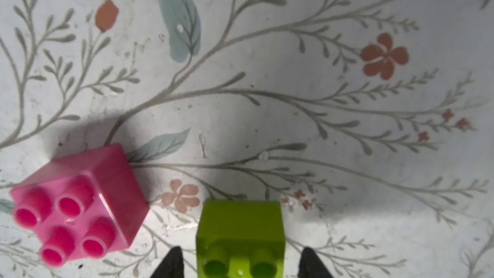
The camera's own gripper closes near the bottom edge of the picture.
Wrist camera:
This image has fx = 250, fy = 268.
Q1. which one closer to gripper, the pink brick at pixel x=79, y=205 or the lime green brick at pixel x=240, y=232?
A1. the lime green brick

